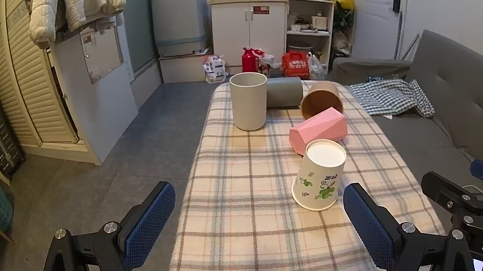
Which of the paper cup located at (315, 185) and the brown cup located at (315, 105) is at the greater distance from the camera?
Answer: The brown cup sits farther back.
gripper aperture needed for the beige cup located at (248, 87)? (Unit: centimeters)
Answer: Around 6.6 cm across.
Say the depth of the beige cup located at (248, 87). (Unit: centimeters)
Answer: Its depth is about 36.2 cm.
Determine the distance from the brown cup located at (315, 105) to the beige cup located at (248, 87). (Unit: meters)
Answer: That's roughly 0.179 m.
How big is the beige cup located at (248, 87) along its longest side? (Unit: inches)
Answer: 4.7 in.
